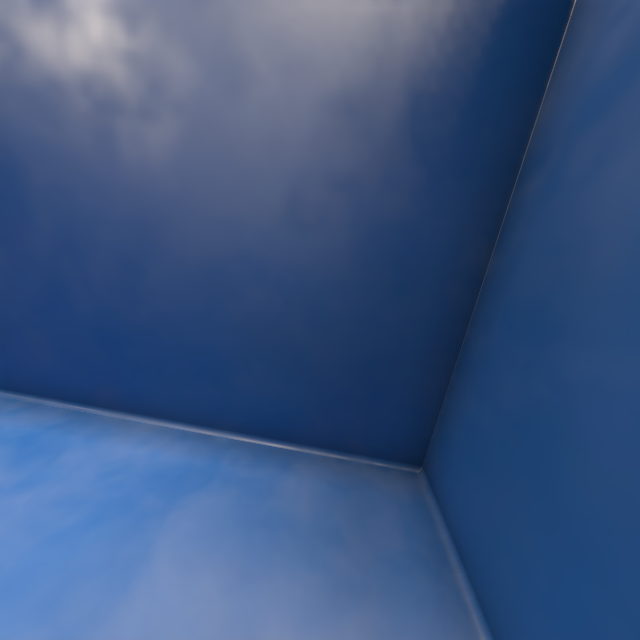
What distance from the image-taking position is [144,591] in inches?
5.57

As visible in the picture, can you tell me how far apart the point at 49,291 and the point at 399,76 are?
0.332 metres

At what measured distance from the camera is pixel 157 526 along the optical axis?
173 mm

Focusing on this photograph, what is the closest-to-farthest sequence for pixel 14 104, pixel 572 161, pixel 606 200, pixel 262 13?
pixel 606 200
pixel 572 161
pixel 262 13
pixel 14 104

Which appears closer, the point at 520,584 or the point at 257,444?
the point at 520,584

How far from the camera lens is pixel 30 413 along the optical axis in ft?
0.804

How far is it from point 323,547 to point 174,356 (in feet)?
0.633

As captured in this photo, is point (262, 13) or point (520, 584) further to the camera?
point (262, 13)

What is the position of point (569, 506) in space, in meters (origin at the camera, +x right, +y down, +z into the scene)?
(0.111, 0.083, 0.118)

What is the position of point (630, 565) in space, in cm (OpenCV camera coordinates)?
(11.0, 8.7, 9.4)

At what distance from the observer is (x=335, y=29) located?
0.178m

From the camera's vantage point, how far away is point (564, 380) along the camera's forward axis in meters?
0.130

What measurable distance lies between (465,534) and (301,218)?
0.256 m

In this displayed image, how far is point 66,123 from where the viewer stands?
0.201m

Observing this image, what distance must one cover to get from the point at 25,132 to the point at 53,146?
2.2 cm

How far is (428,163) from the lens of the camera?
195mm

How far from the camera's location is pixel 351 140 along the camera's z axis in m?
0.194

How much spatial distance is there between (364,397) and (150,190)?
0.250 m

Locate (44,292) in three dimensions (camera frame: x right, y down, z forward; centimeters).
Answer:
(-24.5, -2.4, 23.5)

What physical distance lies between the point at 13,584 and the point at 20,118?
0.999 ft

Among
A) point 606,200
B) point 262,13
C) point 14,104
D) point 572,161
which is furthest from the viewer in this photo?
point 14,104

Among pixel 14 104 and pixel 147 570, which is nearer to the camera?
pixel 147 570

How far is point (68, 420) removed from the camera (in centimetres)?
24.5
